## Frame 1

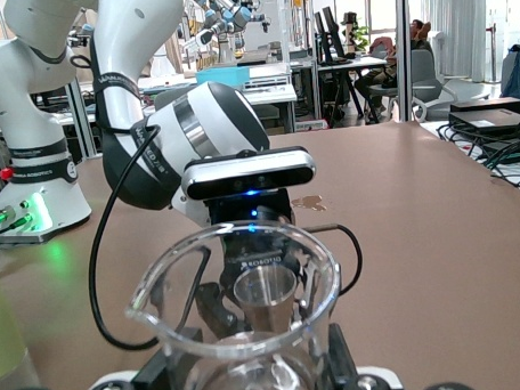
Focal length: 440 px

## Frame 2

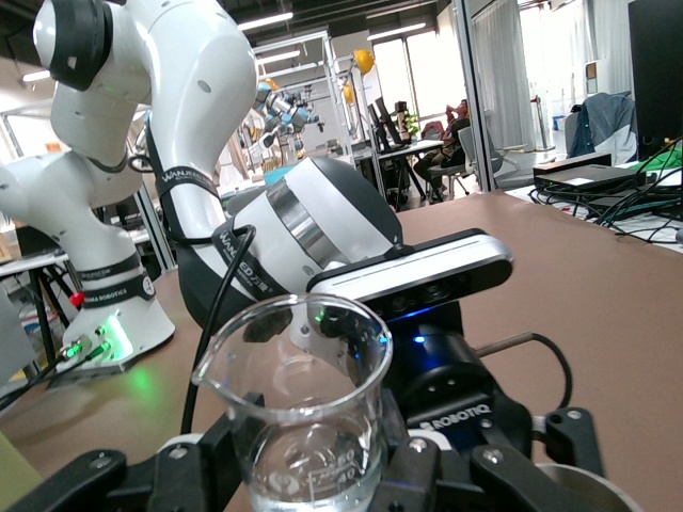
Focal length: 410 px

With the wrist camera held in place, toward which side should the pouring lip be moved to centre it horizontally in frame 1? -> right
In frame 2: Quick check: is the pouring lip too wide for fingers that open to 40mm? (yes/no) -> yes
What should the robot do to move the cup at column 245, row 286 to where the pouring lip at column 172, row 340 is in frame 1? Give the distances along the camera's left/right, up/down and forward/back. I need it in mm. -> 16mm to the left; 6mm down; 35mm back
